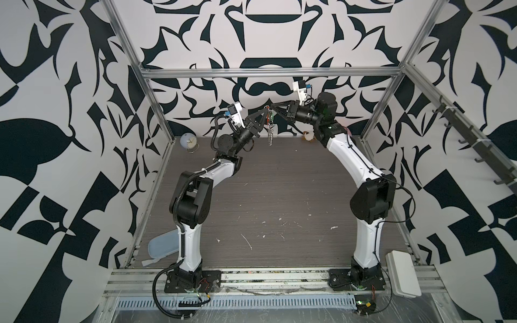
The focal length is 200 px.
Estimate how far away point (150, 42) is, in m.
0.869
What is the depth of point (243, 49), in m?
0.892
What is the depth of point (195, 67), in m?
0.955
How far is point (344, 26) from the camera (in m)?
0.829
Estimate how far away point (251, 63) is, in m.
0.948
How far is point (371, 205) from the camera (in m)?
0.541
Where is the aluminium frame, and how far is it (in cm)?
(390, 69), 96.8 cm
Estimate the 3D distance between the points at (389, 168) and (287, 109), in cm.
69.9
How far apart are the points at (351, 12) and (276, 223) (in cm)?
90.8
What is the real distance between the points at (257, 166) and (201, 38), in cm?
64.6
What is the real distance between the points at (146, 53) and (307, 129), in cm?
91.2
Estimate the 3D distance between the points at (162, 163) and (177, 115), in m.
0.293
